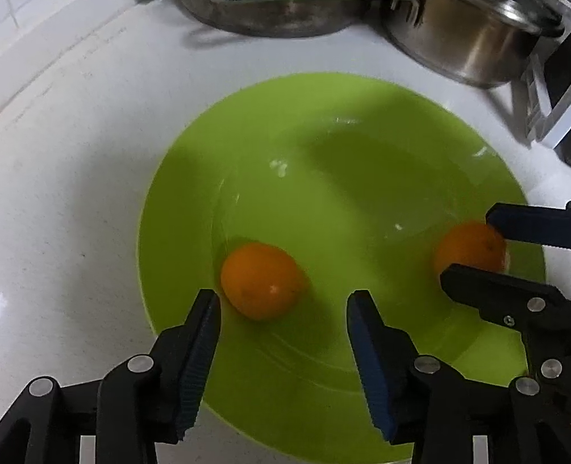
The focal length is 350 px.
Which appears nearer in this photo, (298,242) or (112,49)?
(298,242)

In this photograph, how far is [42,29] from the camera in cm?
20.3

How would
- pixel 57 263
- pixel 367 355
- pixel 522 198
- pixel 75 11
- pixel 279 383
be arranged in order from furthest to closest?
pixel 75 11
pixel 522 198
pixel 57 263
pixel 279 383
pixel 367 355

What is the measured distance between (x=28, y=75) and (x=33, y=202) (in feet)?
0.445

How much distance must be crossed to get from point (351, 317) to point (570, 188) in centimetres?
25.3

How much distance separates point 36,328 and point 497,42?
37.1 centimetres

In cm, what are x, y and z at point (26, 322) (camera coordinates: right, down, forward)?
(-13.6, 5.0, 14.3)

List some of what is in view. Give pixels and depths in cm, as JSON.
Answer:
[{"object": "smaller orange", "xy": [259, 279], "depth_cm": 13.6}]

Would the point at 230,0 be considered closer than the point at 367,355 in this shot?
No

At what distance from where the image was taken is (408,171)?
201mm

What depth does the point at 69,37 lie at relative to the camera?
0.762ft

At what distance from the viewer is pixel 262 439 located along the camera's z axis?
0.118 m

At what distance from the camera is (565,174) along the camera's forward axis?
22.9 cm

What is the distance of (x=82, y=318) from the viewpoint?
0.150 metres

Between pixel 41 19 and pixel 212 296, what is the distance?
279 mm

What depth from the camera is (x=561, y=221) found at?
0.403 feet

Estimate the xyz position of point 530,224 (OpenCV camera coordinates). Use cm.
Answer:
(11.7, -0.2, 13.7)

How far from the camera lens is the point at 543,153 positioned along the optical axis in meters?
0.237
